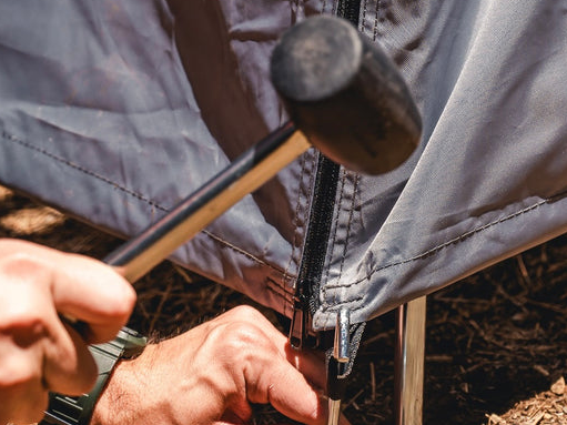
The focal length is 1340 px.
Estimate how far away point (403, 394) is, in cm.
70.9
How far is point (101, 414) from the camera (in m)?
0.704
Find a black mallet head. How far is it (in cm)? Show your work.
Location: (345, 94)
Opposite edges: (290, 29), (402, 163)
Apparent span = √((402 − 290)² + (163 − 29)²) = 175 px
True span ≈ 6.7 cm
Depth = focal length × true span ÷ apparent span = 1340 × 6.7 ÷ 175 = 51.3 cm
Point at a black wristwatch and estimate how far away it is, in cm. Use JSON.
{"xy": [81, 407], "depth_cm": 70.6}
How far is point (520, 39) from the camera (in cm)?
63.9
